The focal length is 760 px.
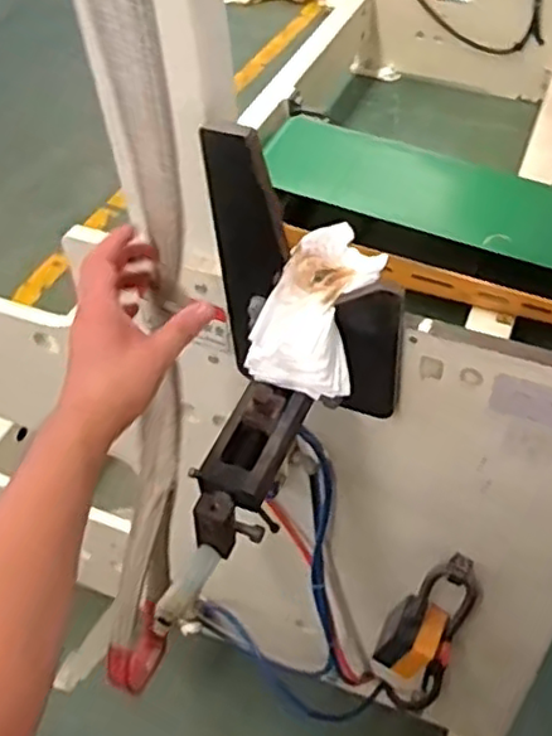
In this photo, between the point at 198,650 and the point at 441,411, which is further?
the point at 198,650

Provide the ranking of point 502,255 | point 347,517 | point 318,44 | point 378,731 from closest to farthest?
point 347,517, point 378,731, point 502,255, point 318,44

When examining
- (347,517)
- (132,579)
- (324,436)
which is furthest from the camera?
(347,517)

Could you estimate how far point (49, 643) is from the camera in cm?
54.8

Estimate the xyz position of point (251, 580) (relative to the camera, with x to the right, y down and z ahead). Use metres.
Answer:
(-0.042, 0.403, 1.546)

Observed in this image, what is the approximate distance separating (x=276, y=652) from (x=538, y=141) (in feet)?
6.407

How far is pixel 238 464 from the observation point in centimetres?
75.2

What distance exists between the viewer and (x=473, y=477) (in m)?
0.912

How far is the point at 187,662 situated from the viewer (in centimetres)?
178.7

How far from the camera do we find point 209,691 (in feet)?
5.830

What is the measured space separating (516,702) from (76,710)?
3.106 ft

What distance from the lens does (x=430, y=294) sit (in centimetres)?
212.3

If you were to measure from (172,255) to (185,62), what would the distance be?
167mm

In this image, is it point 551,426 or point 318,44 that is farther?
point 318,44

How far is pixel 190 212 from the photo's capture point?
0.788 m

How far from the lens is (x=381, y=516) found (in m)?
1.092

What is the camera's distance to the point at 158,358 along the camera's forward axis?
59.1cm

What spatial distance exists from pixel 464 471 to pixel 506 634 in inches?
17.25

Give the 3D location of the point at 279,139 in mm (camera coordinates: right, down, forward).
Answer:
(9, -722, 2356)

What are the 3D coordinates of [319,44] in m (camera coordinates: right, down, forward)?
(0.155, -1.182, 2.680)

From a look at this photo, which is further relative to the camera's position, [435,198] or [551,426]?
[435,198]

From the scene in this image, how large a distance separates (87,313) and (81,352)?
2.9cm

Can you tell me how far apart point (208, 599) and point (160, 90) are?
1213mm
